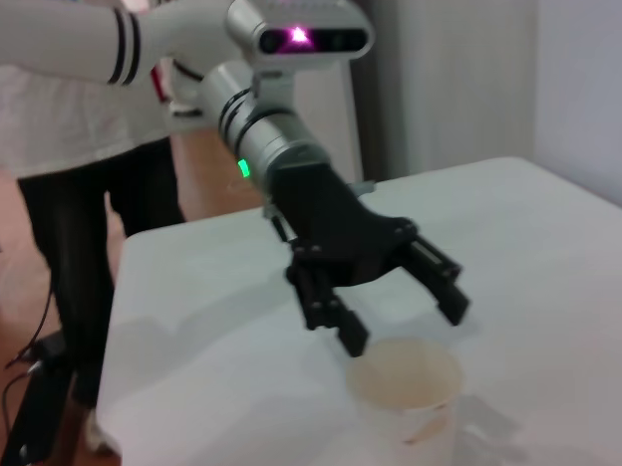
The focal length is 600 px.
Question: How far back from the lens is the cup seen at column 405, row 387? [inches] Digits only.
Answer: 15.7

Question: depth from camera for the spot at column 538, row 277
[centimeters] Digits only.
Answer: 61.2

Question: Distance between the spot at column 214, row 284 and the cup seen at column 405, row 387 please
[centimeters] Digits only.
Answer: 32.6

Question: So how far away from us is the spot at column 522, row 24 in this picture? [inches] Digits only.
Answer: 42.6

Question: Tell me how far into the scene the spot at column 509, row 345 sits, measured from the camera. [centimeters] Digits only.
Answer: 52.0

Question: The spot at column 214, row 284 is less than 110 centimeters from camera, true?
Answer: Yep.

